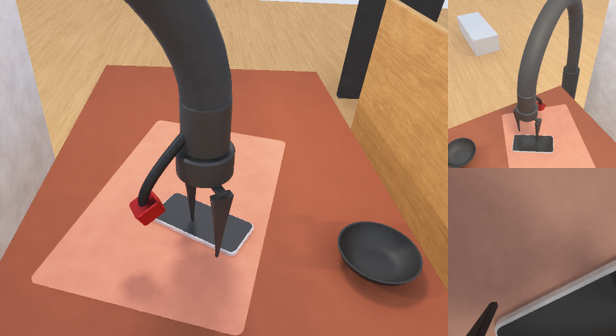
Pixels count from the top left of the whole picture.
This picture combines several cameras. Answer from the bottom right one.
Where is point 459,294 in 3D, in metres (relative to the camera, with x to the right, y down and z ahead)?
(-0.047, 0.028, 0.125)

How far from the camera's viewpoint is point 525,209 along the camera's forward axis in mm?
93

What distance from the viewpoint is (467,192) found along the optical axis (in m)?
0.094

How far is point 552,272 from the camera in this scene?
0.108 metres

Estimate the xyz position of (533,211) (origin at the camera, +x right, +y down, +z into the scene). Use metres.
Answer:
(0.001, -0.021, 0.093)

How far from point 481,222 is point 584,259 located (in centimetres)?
6.0

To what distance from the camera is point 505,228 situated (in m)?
0.100

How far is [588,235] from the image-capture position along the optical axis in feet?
0.310

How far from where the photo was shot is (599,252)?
0.321ft

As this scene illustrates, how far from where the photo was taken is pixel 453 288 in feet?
0.405

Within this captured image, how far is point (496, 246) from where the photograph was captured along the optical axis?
0.345ft

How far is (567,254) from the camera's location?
10.1cm

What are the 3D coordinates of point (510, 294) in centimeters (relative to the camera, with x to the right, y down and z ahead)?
(-1.4, 2.8, 12.0)
